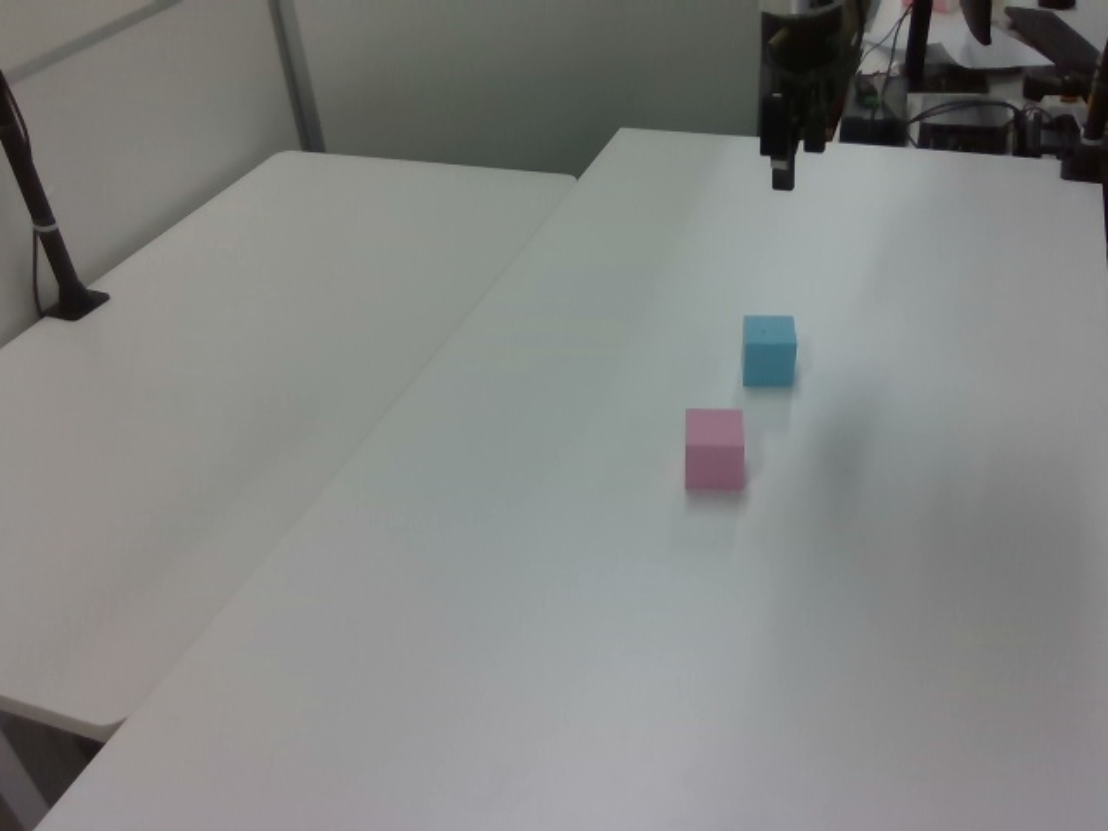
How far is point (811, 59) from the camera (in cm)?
99.3
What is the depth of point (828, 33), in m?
0.984
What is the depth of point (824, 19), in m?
0.983
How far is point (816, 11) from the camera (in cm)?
96.0
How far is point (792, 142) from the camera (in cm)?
103.0
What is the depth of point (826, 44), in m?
0.988
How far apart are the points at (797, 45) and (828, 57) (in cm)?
3.4
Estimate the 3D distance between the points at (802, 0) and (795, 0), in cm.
0.6
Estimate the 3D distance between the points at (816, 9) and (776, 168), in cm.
15.4
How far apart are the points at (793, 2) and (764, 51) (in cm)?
6.7
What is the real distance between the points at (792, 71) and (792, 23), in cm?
4.5
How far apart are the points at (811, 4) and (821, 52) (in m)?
0.050
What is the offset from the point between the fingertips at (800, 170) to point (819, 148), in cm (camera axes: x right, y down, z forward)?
2.5, -2.9, 2.2
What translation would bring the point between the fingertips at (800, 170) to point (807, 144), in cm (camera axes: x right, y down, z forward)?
1.4, -3.4, 2.7
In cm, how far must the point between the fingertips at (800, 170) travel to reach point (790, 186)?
5.0
